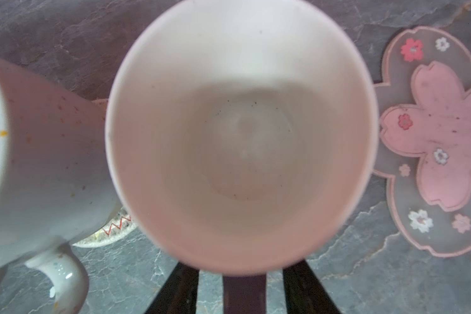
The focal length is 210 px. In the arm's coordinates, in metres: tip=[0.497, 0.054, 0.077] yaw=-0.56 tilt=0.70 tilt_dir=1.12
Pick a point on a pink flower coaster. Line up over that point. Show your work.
Pink flower coaster: pixel (464, 142)
Spot straight below the gripper: (243, 230)
Gap right in the image ≈ 0.159 m
Gap up in the image ≈ 0.057 m
Image right, in the arm's axes = (cos(yaw), sin(yaw)) = (cos(-0.56), sin(-0.56)) = (0.847, -0.531)
Image up, in the arm's axes = (-sin(yaw), cos(yaw)) = (0.531, 0.847)
Move = gap right × image right + gap up × image up = 0.159 × (0.847, -0.531) + 0.057 × (0.531, 0.847) = (0.165, -0.036) m
Goal = tip + move = (0.497, 0.054) + (0.165, -0.036) = (0.662, 0.018) m
Length of the move = √(0.165² + (-0.036)²) = 0.169 m
Lined up before moving (within 0.02 m)? 0.169 ≥ 0.02, so no
